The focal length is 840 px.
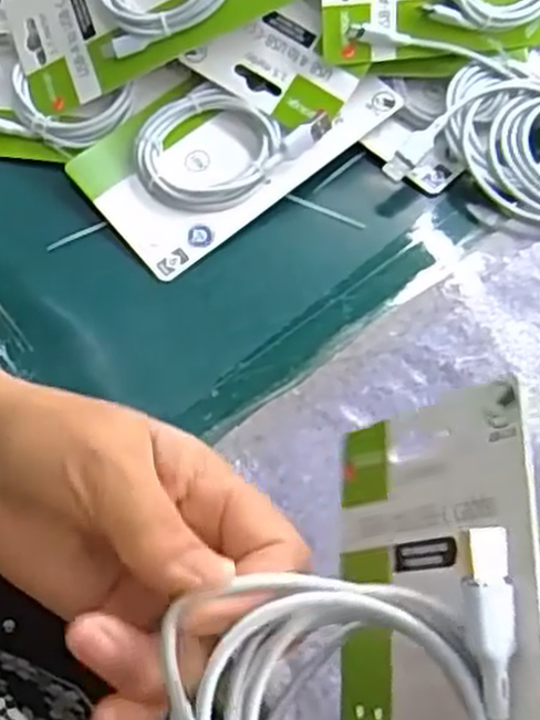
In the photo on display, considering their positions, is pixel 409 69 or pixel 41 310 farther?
pixel 409 69

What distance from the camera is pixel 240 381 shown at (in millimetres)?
421

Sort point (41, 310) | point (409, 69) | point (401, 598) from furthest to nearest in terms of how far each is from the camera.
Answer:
point (409, 69), point (41, 310), point (401, 598)

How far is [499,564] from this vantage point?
234 mm

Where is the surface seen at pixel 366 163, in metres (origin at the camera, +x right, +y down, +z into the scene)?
(0.057, -0.117, 0.492)

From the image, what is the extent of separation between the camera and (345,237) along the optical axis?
0.466 meters

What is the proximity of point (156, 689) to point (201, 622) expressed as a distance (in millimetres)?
25

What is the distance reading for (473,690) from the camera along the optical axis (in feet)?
0.762

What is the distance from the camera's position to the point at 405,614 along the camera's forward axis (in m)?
0.236

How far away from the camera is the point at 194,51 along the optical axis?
46.8 cm

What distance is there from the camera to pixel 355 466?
1.062 ft

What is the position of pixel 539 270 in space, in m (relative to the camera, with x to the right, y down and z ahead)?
(0.143, -0.049, 0.453)

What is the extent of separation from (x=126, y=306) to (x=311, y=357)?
102 mm

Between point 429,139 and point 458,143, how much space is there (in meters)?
0.017

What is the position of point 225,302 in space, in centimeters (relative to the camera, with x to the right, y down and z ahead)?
(-2.4, -3.1, 44.2)

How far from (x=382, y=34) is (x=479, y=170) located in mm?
94

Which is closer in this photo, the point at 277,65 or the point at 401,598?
the point at 401,598

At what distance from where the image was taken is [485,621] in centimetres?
22.9

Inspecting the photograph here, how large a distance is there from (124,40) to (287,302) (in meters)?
0.182

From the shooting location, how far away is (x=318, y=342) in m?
0.434

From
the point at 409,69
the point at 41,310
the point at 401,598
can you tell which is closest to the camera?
the point at 401,598

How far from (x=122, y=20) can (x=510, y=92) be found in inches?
8.97
